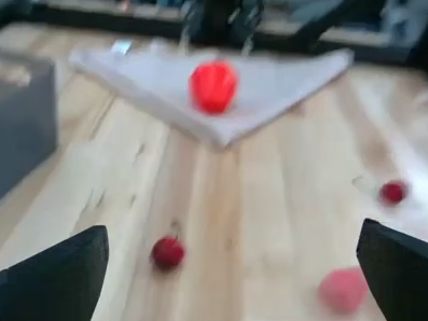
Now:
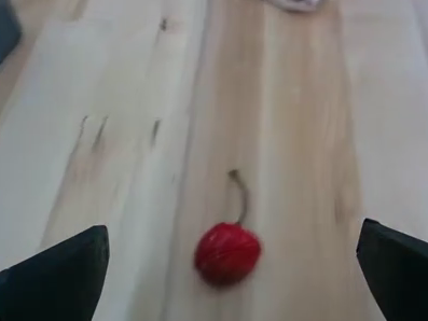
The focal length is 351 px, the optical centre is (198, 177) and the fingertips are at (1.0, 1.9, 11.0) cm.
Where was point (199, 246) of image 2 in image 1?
[154, 249]
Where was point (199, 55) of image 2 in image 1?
[160, 166]
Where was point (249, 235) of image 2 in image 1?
[181, 244]
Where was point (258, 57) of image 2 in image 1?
[192, 169]
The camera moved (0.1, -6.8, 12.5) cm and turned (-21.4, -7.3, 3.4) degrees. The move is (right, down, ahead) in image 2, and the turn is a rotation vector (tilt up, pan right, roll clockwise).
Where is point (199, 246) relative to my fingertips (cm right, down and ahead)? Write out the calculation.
Match in image 1: (154, 249)
Lens distortion: small
Corrected for the turn = (154, 249) rotated by (21.4, 7.3, -3.4) degrees = (200, 117)
Disparity in y = 117 - 246 = -129 px
Pixels from centre = 117 - 177 = -60 px
Depth = (focal length * move down - pixels from centre * move ahead) / disparity = (351 * (-6.8) - (-60) * 12.5) / (-129) = (-2386.8 - (-750)) / (-129) = -1636.8 / (-129) = 12.7 cm
Right of the camera = (x - centre x) * depth / focal length = (199 - 198) * 12.7 / 351 = 0.0 cm
Down from the camera = (y - centre y) * depth / focal length = (246 - 177) * 12.7 / 351 = 2.5 cm
From the fingertips = (right, down, depth) - fingertips = (0.0, 2.5, 12.7) - (1.0, 1.9, 11.0) = (-1.0, 0.6, 1.7) cm
Between the fingers? maybe
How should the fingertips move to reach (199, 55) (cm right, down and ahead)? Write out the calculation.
Match in image 1: (160, 166)
Lens distortion: small
Corrected for the turn = (160, 166) rotated by (21.4, 7.3, -3.4) degrees = (199, 28)
Disparity in y = 28 - 55 = -27 px
Pixels from centre = 28 - 177 = -149 px
Depth = (focal length * move down - pixels from centre * move ahead) / disparity = (351 * (-6.8) - (-149) * 12.5) / (-27) = (-2386.8 - (-1862.5)) / (-27) = -524.3 / (-27) = 19.4 cm
Right of the camera = (x - centre x) * depth / focal length = (199 - 198) * 19.4 / 351 = 0.1 cm
Down from the camera = (y - centre y) * depth / focal length = (55 - 177) * 19.4 / 351 = -6.7 cm
From the fingertips = (right, down, depth) - fingertips = (0.1, -6.7, 19.4) - (1.0, 1.9, 11.0) = (-0.9, -8.6, 8.4) cm
Between the fingers? no
